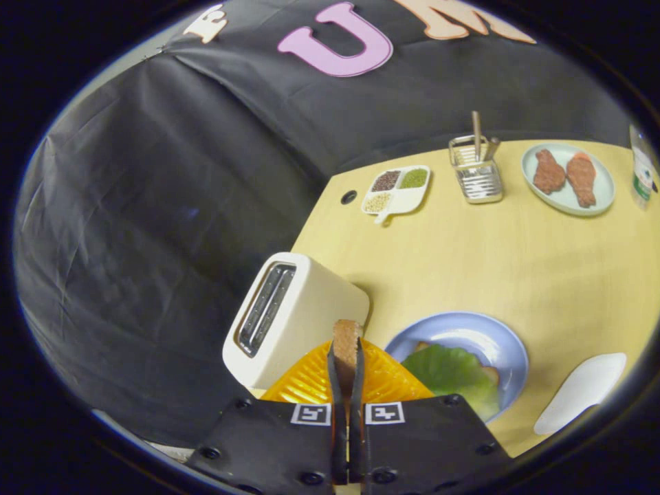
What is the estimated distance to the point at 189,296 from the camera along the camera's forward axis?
24.42 inches

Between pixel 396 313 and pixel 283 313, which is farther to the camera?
pixel 396 313

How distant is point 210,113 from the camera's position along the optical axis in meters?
0.629

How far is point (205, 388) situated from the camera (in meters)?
0.573

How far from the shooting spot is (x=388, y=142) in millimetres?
659

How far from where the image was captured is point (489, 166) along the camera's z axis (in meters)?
0.249

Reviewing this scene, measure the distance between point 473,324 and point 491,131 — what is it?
59.3 cm

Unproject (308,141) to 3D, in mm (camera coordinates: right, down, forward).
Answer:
(-90, -461, 772)

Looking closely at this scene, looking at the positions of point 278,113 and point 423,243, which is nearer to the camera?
point 423,243

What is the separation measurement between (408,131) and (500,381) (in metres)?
0.739

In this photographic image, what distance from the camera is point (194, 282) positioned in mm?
640

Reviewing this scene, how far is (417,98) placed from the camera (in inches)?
17.94

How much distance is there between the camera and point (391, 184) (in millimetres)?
493

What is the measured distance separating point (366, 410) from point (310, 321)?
0.692ft

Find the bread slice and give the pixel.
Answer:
(346, 343)

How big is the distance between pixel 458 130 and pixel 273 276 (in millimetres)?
654

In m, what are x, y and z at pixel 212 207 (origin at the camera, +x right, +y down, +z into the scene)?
(-0.411, -0.162, 0.699)

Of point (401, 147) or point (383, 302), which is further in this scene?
point (401, 147)
